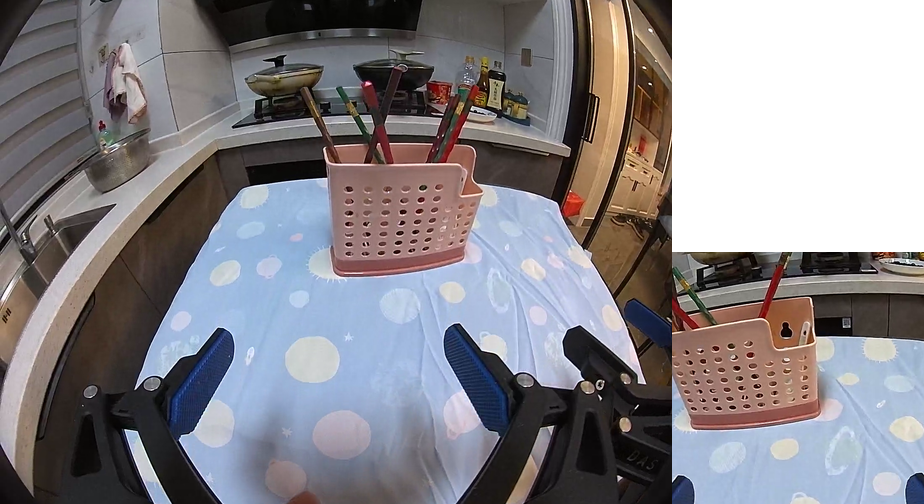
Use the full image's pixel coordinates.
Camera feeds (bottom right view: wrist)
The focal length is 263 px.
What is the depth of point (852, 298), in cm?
74.5
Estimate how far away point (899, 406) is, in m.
0.346
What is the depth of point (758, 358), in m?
0.285
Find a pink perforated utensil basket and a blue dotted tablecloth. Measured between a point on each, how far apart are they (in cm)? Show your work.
Pink perforated utensil basket: at (741, 370), depth ≈ 29.3 cm
Blue dotted tablecloth: at (861, 459), depth ≈ 28.3 cm
Gap across the image ≈ 16.7 cm
Depth gap = 29.3 - 28.3 = 1.0 cm
Total distance = √(gap across the image² + depth gap²) = √(16.7² + 1.0²) = 16.7 cm
